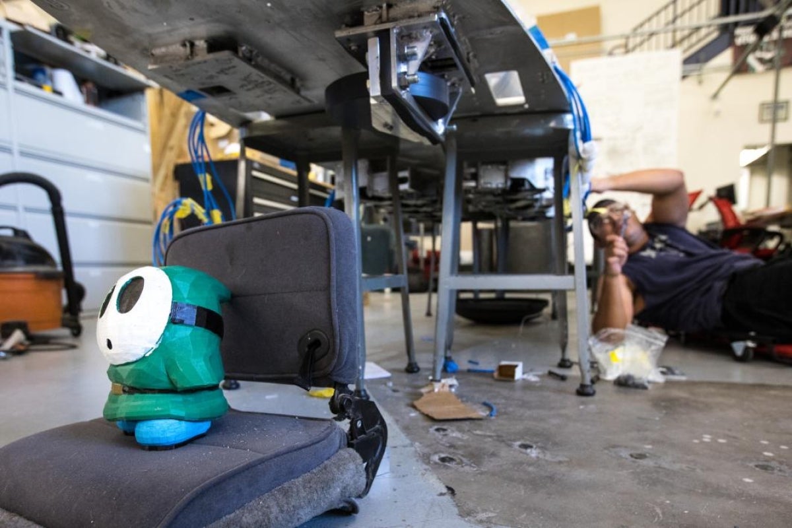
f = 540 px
From the camera, how far is the green and white figurine at <163, 354>, in meters?
=> 0.74 m
Say how far the black bowl on floor at <499, 309> is from the chair recline lever at <362, 429>. Report lengths in meters.
=> 1.71 m
what is distance between the figurine's white mask at <134, 315> and the green and white figurine at <163, 354>
Report lengths in meters.
=> 0.07 m
Where along the depth axis is the point at <114, 210>, counting from the camera, in meters?
=> 3.22 m
i need the depth for the figurine's white mask at <134, 315>
Report lengths in meters.
=> 0.74 m
Can you see whether the chair recline lever at <362, 429> or the black bowl on floor at <499, 309> is farther from the camera?
=> The black bowl on floor
